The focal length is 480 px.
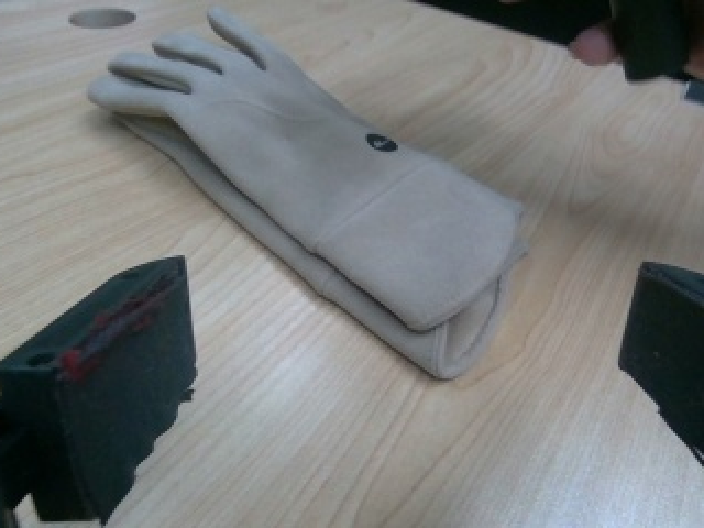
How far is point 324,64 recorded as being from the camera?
351mm

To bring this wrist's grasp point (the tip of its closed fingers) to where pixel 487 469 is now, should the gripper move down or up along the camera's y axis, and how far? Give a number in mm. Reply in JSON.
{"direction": "down", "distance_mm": 55}

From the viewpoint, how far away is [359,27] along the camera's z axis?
1.362 ft

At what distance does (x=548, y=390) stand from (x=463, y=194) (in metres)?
0.084

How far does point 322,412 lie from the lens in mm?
155

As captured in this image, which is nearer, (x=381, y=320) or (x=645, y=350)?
(x=645, y=350)

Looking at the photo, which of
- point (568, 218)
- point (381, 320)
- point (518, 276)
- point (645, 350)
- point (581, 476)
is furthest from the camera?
point (568, 218)

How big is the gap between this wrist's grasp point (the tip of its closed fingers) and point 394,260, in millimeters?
66

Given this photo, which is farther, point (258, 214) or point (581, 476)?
point (258, 214)

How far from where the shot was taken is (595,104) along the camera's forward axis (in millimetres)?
337

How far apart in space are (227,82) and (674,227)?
23.5cm

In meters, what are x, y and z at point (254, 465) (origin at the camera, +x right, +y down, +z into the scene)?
(-0.029, 0.059, 0.141)

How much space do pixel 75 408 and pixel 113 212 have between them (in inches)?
7.01

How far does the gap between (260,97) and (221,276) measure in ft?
0.296

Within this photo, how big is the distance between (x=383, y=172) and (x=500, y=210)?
0.168ft

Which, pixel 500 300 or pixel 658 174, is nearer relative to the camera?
pixel 500 300

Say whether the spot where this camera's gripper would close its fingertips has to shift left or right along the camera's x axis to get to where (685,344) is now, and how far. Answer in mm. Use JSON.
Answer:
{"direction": "right", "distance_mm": 42}

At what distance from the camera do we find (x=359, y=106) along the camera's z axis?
0.308 metres

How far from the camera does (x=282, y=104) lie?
22.6cm

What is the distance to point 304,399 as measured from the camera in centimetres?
15.8

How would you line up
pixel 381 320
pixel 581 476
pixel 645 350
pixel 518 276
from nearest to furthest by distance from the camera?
pixel 645 350 < pixel 581 476 < pixel 381 320 < pixel 518 276

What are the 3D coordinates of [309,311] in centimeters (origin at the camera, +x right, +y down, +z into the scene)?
(-1.6, 1.8, 18.5)

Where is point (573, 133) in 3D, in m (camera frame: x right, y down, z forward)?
(0.142, -0.084, 0.302)

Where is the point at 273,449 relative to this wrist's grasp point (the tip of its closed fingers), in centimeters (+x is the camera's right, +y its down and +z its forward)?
(-3.6, 4.9, 3.1)

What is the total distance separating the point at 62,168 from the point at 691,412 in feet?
0.876

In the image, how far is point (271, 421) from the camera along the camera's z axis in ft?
0.497

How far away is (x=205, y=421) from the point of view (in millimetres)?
150
